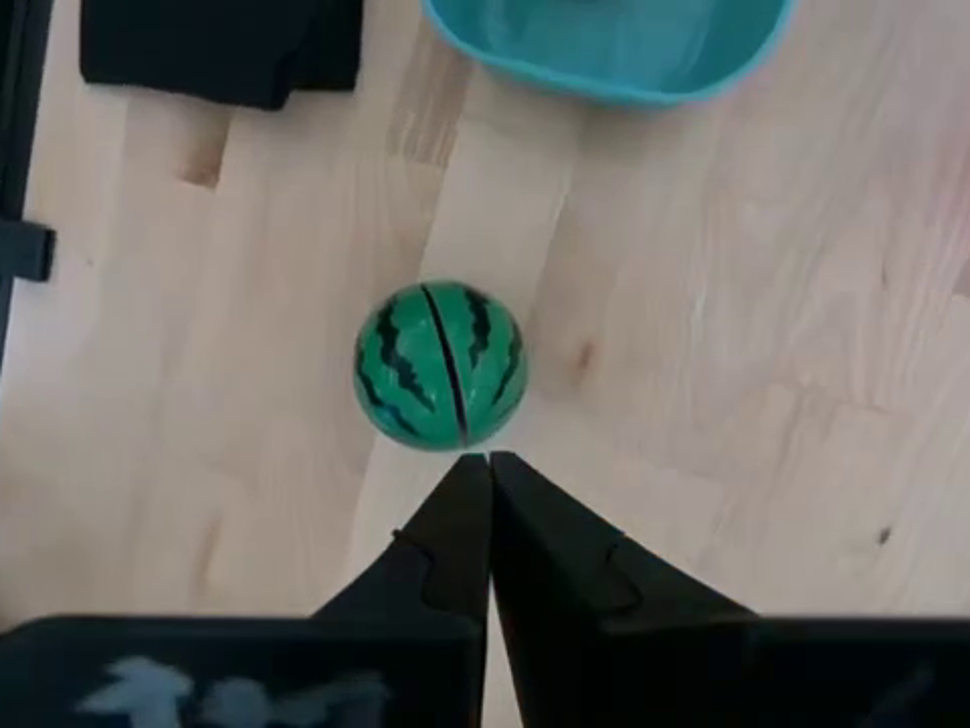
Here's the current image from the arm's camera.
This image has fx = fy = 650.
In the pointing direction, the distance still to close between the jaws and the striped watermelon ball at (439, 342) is 105 mm.
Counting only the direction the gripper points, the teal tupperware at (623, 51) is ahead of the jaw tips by 163 mm.
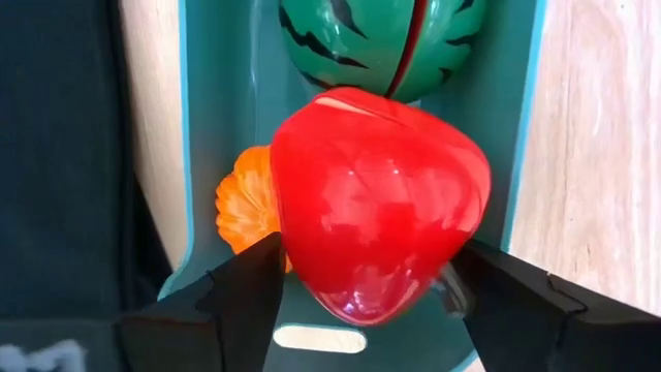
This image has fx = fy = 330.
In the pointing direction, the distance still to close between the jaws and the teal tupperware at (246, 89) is 50 mm.
